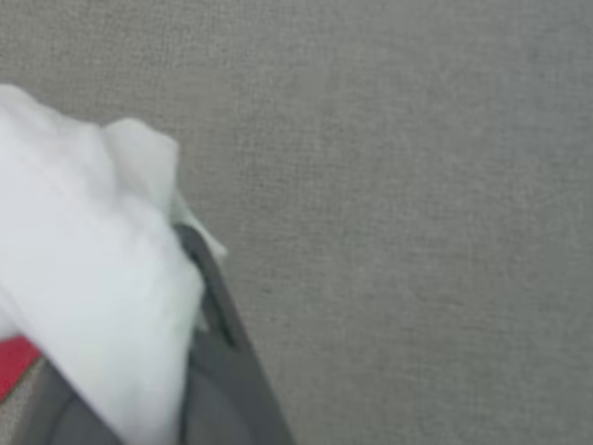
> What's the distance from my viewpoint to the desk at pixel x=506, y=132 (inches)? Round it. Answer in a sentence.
Looking through the camera, the desk at pixel x=506, y=132 is about 13 inches away.
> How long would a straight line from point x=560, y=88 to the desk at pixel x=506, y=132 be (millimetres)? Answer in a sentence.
The distance from point x=560, y=88 to the desk at pixel x=506, y=132 is 38 millimetres.
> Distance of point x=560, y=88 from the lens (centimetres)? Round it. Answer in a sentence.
Point x=560, y=88 is at a depth of 34 centimetres.
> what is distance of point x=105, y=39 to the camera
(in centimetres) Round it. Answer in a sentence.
The range from the camera to point x=105, y=39 is 30 centimetres.
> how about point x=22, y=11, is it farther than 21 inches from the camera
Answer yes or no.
No.
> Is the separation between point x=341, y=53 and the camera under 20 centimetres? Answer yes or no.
No.
